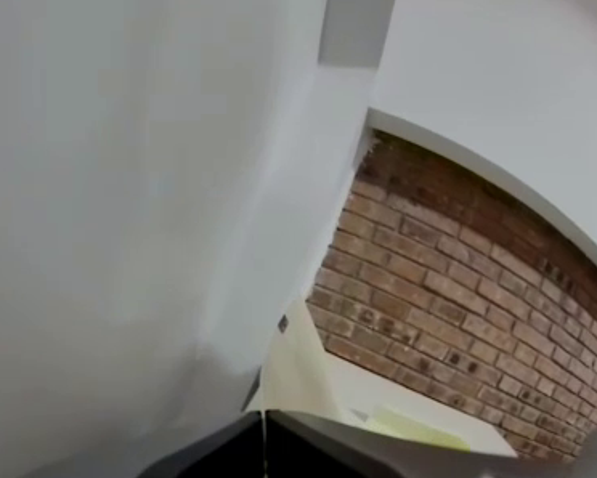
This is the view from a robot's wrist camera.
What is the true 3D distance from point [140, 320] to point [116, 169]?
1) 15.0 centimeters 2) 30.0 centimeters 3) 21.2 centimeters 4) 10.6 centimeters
3
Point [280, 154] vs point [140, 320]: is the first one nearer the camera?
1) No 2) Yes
1
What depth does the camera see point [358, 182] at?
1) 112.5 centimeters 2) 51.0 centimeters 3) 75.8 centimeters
3
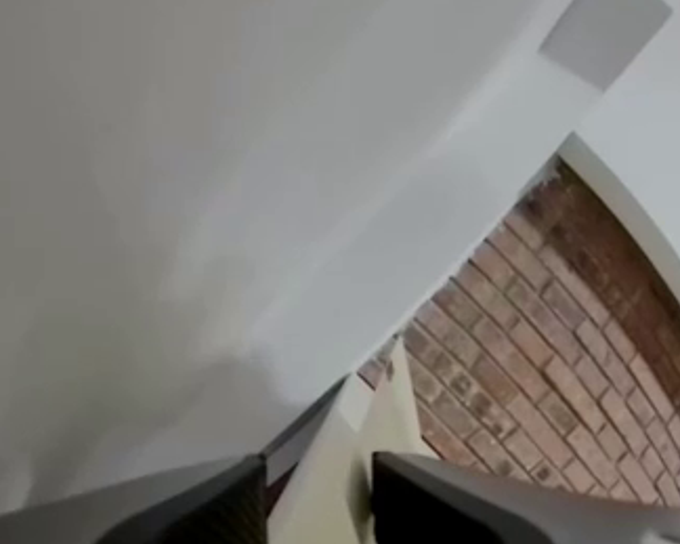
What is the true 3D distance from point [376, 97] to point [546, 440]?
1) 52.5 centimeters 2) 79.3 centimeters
2
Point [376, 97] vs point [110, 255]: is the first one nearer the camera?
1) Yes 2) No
2
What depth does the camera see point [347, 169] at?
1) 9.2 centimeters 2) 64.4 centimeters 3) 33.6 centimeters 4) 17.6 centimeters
3
